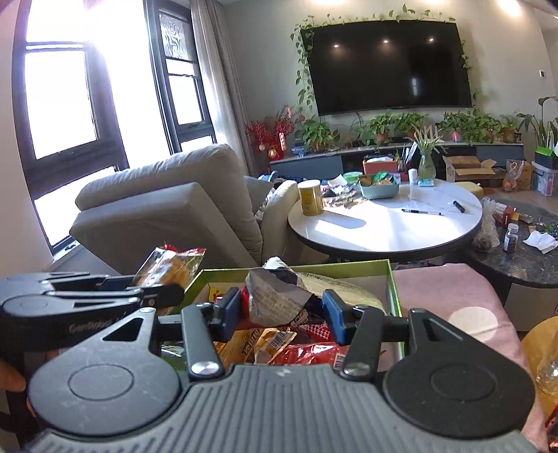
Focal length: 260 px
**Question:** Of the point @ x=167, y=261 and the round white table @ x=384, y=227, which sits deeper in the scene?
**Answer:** the round white table

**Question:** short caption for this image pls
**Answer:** Gripper over a box of snack packets

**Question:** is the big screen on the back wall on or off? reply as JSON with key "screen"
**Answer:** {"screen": "off"}

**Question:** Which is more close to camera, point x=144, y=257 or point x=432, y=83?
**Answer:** point x=144, y=257

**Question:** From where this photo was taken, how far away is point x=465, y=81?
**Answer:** 1.73 metres

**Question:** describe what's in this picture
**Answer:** A black robot gripper reaches into an open box of packaged snacks, with a grey sofa, a round white table, plants and a wall-mounted screen in the room behind.

